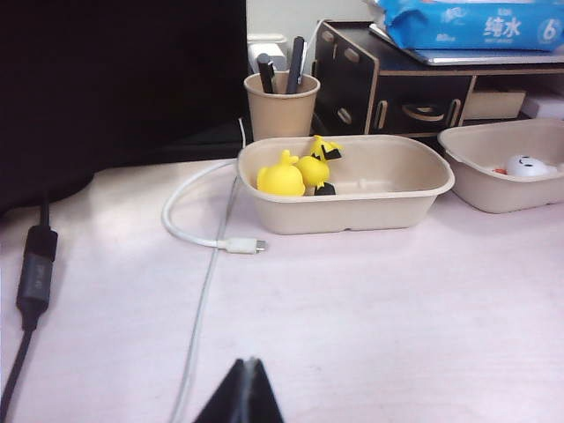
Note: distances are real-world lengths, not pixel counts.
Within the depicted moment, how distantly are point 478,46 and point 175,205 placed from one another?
0.337m

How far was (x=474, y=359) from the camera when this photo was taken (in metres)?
0.248

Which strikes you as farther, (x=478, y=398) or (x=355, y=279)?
(x=355, y=279)

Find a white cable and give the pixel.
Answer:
(204, 241)

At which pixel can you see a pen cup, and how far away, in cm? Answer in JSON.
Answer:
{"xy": [282, 109], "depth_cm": 37.2}

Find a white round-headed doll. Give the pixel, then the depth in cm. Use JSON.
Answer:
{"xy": [526, 164], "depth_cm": 37.5}

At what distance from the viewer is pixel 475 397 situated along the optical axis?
0.228 m

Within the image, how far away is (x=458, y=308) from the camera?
281mm

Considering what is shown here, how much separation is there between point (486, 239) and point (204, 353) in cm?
25.2

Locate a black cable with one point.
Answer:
[35,274]

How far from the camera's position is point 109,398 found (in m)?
0.221

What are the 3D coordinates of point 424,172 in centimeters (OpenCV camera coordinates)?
(12.6, -3.8, 37.4)

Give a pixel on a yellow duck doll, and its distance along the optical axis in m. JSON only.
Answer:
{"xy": [280, 179], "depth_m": 0.330}

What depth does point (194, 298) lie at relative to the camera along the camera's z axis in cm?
28.2

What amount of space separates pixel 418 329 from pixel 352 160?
184mm

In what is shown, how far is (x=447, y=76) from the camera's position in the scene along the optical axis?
38.3 centimetres

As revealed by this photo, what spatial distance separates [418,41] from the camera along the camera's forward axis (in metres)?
0.398

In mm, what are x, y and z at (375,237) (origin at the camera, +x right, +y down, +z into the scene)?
(74, 21, 344)

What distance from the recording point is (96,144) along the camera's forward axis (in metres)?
0.322

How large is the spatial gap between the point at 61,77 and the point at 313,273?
22.7 cm

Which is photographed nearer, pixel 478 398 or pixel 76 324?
pixel 478 398

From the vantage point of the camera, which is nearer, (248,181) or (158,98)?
(248,181)
